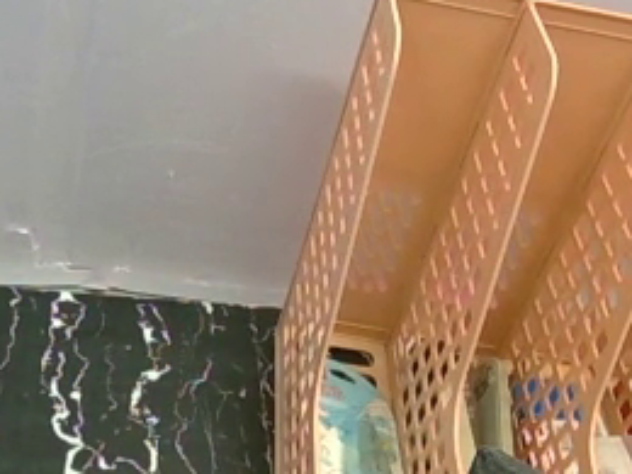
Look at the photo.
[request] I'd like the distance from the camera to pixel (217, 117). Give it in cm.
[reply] Its depth is about 65.0 centimetres.
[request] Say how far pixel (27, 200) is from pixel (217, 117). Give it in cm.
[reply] Best guess: 14.6 centimetres.
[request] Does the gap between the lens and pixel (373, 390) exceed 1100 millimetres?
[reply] No.
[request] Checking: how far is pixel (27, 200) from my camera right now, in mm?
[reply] It's roughly 661 millimetres from the lens.
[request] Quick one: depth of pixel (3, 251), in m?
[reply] That's 0.681 metres.
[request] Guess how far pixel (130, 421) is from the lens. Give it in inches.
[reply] Roughly 23.6 inches.
